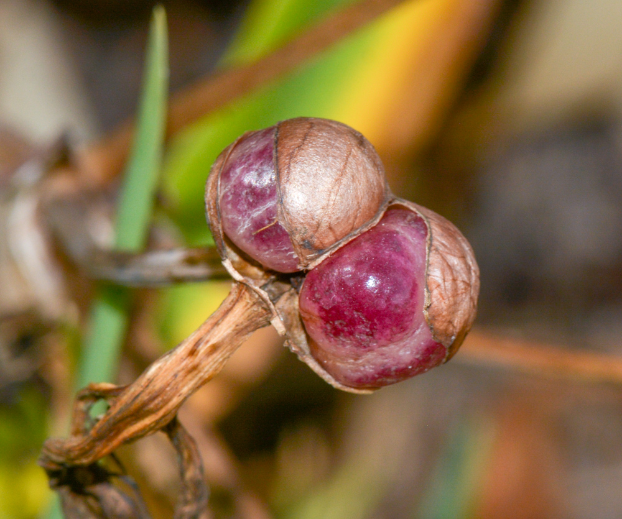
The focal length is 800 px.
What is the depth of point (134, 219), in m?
0.053
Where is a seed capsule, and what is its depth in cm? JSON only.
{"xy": [295, 192], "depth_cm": 3.6}
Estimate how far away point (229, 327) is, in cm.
3.9
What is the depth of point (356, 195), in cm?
3.7
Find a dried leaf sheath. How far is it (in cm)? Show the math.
Position in the image: (164, 383)
Edges: (46, 469), (263, 303)
Size in the image = √((263 − 46)² + (469 − 303)²) = 273 px
Real size ≈ 1.3 cm
Depth = focal length × real size / size in the image = 800 × 1.3 / 273 = 3.8 cm
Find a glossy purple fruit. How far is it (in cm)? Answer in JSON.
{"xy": [373, 306], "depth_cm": 3.7}
